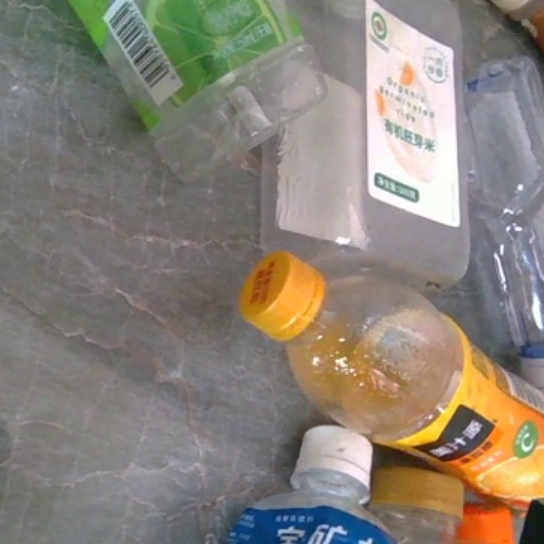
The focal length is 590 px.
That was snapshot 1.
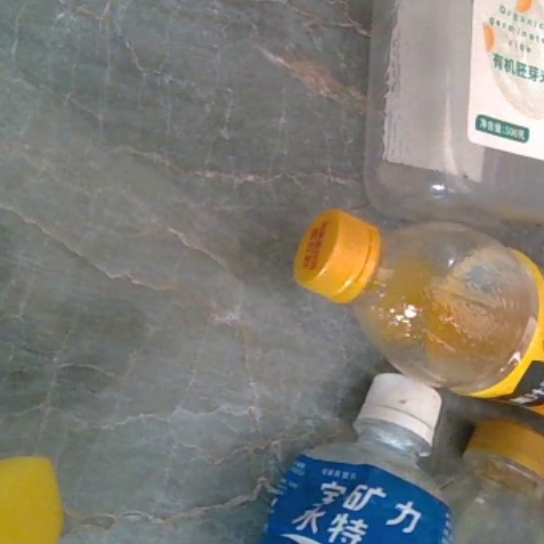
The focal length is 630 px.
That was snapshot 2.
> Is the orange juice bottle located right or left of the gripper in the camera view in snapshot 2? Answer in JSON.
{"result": "right"}
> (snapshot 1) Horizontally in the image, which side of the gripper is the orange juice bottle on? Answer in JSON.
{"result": "right"}
